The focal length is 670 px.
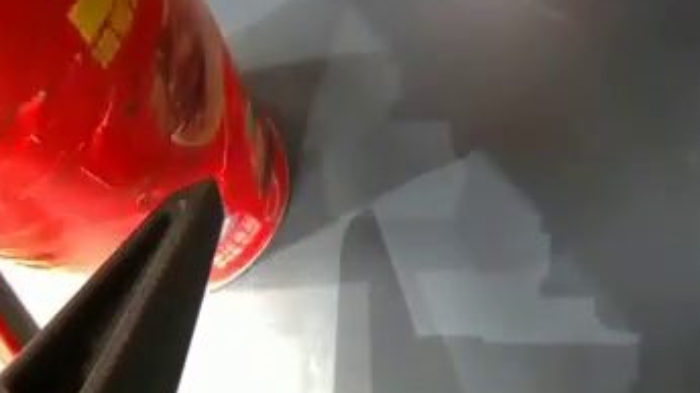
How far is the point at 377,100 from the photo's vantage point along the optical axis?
0.745 ft

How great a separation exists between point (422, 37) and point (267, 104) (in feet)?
0.188

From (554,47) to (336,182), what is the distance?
8.6 cm

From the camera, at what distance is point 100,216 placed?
134mm

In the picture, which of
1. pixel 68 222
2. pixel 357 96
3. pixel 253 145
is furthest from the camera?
pixel 357 96

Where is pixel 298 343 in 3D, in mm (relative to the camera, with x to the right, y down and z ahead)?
(-16, 47, 213)

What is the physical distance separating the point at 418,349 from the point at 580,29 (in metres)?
0.119

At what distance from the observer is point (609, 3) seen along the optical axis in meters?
0.216

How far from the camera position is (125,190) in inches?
5.20

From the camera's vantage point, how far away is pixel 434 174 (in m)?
0.220

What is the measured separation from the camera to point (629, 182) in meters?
0.207

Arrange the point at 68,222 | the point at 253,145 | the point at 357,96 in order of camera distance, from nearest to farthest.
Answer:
the point at 68,222 → the point at 253,145 → the point at 357,96

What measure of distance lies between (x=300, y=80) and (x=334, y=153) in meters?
0.028

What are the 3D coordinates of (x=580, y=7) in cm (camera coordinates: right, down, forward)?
(7.8, -6.4, 21.7)

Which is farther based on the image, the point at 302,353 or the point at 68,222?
the point at 302,353

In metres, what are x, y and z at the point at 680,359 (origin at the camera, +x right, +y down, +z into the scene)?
(0.103, 0.051, 0.193)

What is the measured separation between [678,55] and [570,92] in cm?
3.7

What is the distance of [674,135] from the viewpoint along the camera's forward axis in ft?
0.675

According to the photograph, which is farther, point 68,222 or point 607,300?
point 607,300

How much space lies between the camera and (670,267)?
0.200m

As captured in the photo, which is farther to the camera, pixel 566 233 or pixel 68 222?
pixel 566 233

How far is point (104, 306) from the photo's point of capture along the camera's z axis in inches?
3.65

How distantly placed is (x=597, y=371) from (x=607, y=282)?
2.9cm
